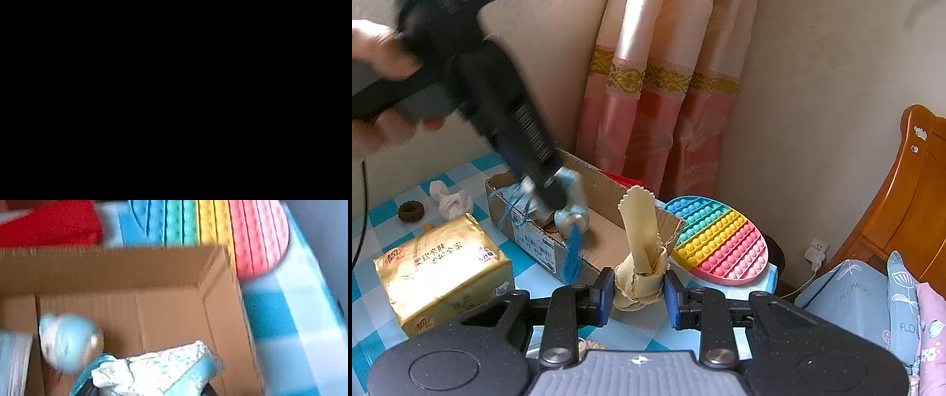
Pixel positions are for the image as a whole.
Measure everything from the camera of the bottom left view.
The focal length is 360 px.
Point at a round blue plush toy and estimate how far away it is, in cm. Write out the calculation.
Location: (67, 341)
Edge pixels: (40, 343), (102, 345)
Apparent size = sqrt((102 - 40)**2 + (345 - 343)**2) = 62 px
Physical size ~ 4.8 cm
Distance = focal length * physical size / apparent size = 360 * 4.8 / 62 = 27.9 cm
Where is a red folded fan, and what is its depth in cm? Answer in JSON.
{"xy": [0, 234], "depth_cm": 33.1}
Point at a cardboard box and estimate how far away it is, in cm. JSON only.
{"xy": [215, 288], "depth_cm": 31.4}
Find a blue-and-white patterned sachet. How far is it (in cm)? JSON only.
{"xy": [160, 388], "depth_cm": 13.2}
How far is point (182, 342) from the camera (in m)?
0.32
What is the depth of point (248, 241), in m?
0.38
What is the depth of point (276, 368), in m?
0.32
